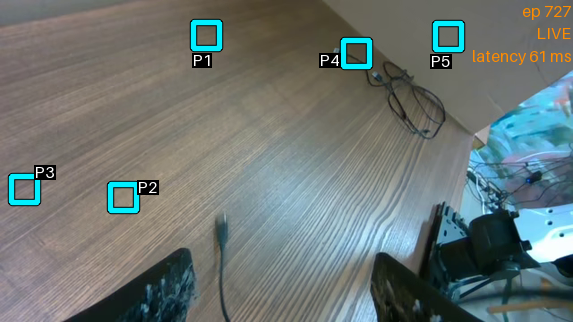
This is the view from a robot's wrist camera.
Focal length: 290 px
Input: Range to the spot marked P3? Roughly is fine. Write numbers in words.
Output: thirty-two centimetres
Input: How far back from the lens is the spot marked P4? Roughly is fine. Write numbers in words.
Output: eighty-four centimetres
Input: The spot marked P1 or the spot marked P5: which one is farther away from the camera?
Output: the spot marked P5
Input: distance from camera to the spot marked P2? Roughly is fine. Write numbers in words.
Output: thirty-six centimetres
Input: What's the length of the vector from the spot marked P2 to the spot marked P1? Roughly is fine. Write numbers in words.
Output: thirty-eight centimetres
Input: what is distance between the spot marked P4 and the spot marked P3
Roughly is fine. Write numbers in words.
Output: seventy-nine centimetres
